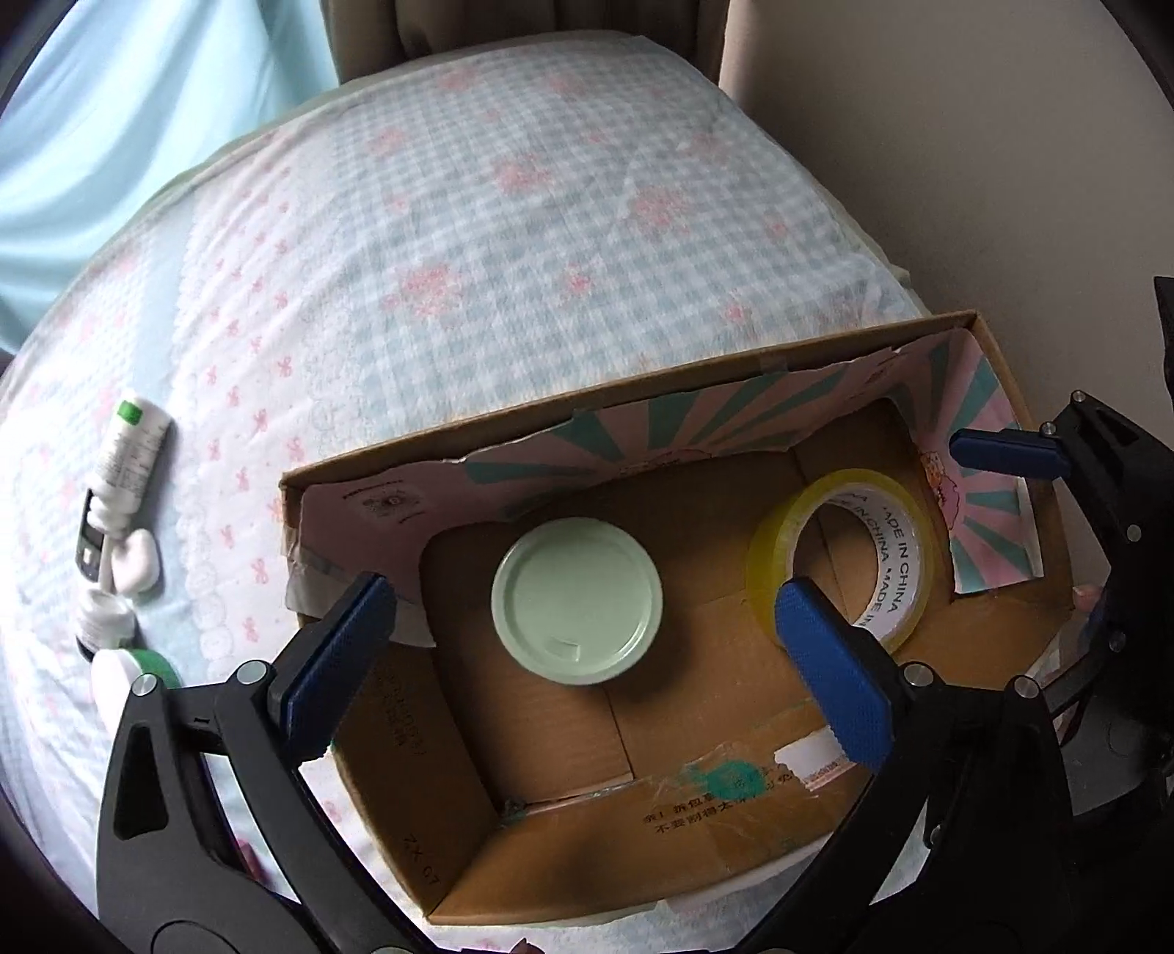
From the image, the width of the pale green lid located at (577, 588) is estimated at 3 in.
